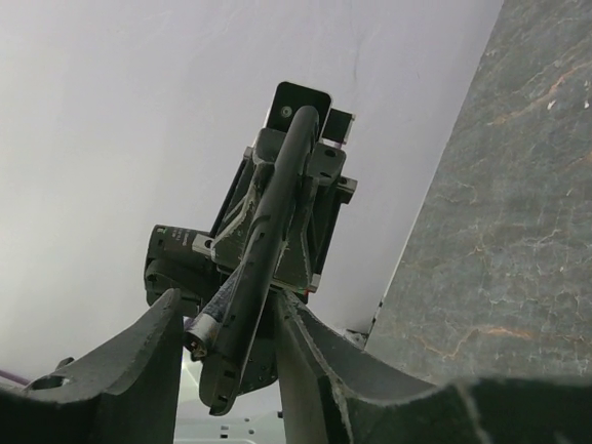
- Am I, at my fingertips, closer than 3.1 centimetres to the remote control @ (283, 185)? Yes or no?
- No.
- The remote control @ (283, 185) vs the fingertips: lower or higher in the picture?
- Higher.
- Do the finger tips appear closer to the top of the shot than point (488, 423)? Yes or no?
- Yes.
